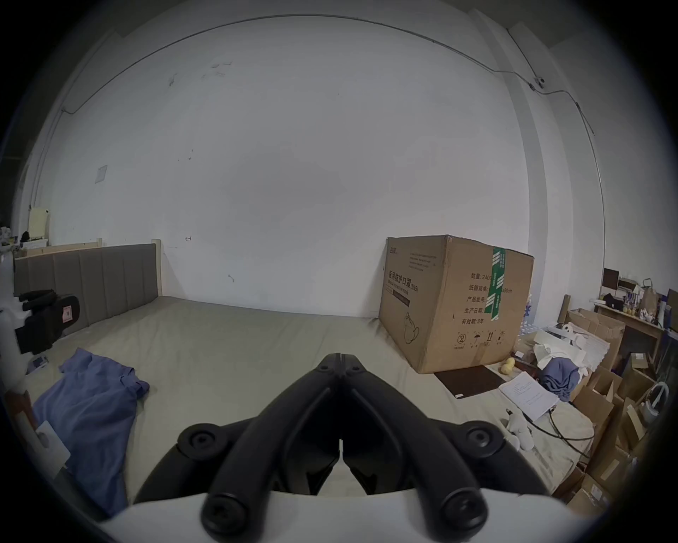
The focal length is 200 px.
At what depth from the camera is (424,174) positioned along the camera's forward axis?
112.9 cm

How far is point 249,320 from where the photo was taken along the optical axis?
93.6 cm

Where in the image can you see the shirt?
(87,399)

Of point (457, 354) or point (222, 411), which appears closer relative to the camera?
point (222, 411)

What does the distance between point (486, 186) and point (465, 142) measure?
0.366 m

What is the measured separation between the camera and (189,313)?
2.829 ft

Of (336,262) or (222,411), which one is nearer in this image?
(222,411)

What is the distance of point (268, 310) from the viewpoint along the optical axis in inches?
43.94

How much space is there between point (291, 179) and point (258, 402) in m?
1.088

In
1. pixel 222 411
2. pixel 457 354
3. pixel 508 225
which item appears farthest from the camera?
pixel 508 225

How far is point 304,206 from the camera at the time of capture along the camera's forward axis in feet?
3.602

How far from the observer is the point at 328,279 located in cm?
117.1

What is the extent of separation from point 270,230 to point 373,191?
0.644 meters

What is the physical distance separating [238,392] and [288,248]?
32.43 inches

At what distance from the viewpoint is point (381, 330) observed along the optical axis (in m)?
1.011

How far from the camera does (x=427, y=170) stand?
1.125m

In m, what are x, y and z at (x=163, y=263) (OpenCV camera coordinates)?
(-1.202, -0.057, 1.036)

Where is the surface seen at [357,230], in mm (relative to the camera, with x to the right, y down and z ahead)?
(109, -241, 1147)
